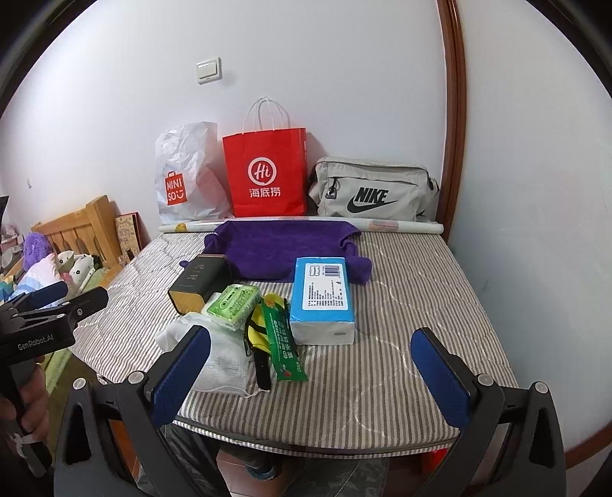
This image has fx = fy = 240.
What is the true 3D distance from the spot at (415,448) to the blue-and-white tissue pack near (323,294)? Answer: 262 millimeters.
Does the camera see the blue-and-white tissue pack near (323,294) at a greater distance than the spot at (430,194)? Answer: No.
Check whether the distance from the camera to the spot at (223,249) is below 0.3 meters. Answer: No.
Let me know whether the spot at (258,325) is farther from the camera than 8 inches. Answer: Yes.
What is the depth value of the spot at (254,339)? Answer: 304 millimeters.
